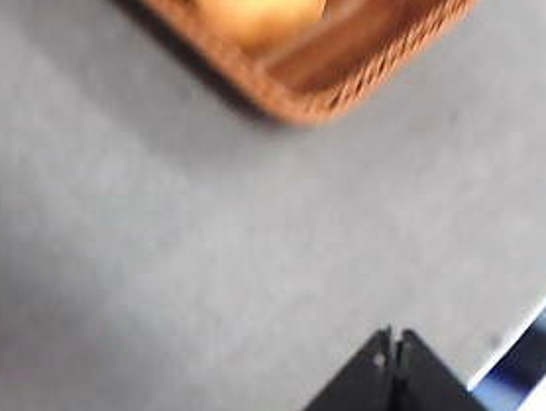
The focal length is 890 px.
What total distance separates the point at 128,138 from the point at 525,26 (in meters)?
0.303

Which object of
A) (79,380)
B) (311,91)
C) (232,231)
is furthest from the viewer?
(311,91)

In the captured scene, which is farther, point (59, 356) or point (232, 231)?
point (232, 231)

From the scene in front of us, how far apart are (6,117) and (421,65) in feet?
0.883

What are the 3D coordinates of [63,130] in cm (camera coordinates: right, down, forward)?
(-12.3, -4.5, 55.1)

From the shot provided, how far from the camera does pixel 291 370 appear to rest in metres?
0.504

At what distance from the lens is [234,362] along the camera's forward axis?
502mm

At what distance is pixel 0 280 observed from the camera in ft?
1.659

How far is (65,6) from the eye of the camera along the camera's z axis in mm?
590

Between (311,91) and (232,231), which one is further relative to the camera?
(311,91)

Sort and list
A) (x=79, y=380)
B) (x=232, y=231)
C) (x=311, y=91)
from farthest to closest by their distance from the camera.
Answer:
1. (x=311, y=91)
2. (x=232, y=231)
3. (x=79, y=380)

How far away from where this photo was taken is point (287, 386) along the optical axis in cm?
50.0

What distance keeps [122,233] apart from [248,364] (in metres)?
0.105

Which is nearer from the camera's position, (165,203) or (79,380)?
(79,380)

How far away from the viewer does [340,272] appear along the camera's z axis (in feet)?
1.756

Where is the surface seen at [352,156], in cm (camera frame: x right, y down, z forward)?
(5.1, -3.2, 57.3)

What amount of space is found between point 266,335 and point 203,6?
20.4 centimetres

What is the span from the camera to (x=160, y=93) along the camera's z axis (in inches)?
22.51

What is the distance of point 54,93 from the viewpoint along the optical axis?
561 millimetres

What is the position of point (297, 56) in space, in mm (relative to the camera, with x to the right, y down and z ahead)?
(16, -101, 600)

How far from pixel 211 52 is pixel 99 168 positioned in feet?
0.311

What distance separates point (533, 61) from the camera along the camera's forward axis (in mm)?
630
